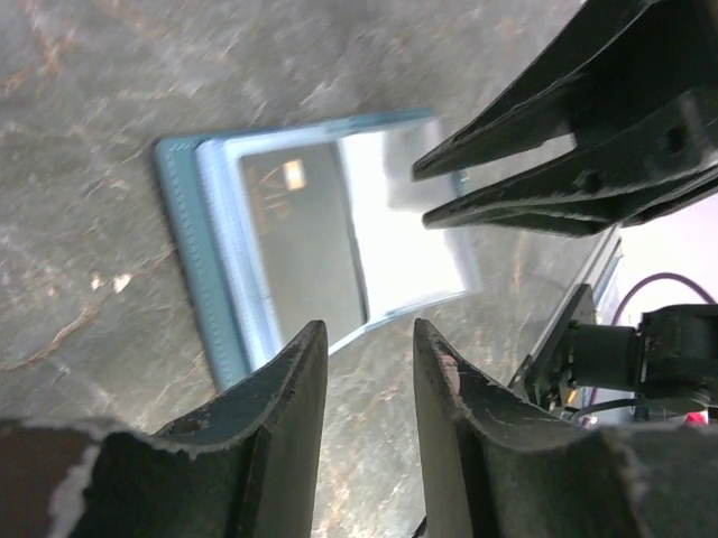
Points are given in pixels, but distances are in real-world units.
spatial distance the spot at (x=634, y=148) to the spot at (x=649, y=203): 4cm.
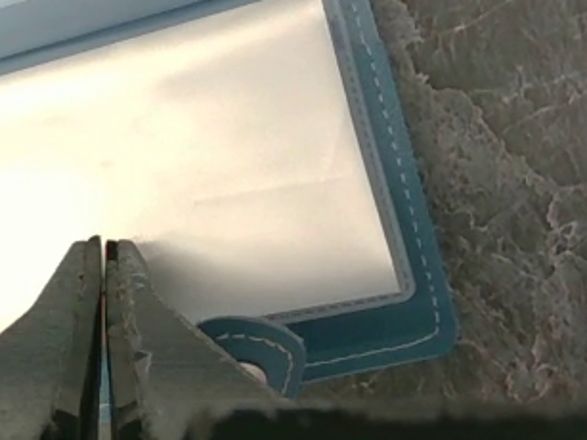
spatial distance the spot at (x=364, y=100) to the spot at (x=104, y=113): 5cm.
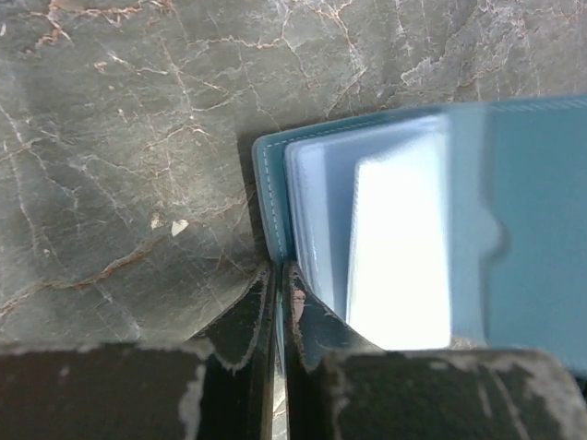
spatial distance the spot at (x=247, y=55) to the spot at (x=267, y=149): 3cm.
